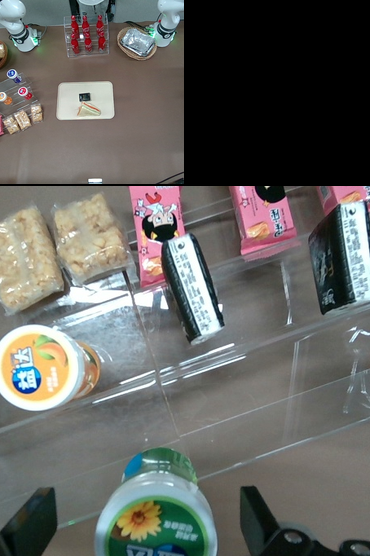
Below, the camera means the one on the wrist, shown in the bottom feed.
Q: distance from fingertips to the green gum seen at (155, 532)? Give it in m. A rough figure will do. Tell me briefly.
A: The green gum seen at (155, 532) sits 0.02 metres from the gripper's fingertips.
